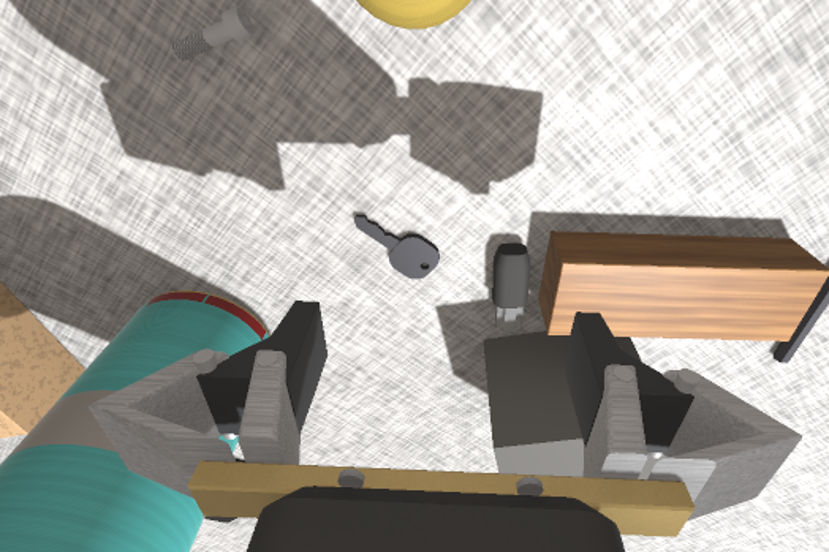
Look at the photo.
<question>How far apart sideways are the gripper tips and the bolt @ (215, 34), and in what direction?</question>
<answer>left 7.5 cm</answer>
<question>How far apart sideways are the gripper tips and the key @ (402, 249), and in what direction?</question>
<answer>left 2.0 cm</answer>
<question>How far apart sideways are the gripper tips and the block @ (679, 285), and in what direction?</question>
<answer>right 9.0 cm</answer>
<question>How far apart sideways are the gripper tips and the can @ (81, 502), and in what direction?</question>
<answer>left 10.3 cm</answer>
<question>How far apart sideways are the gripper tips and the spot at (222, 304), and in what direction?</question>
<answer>left 10.3 cm</answer>
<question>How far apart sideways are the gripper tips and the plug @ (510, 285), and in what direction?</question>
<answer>right 2.6 cm</answer>
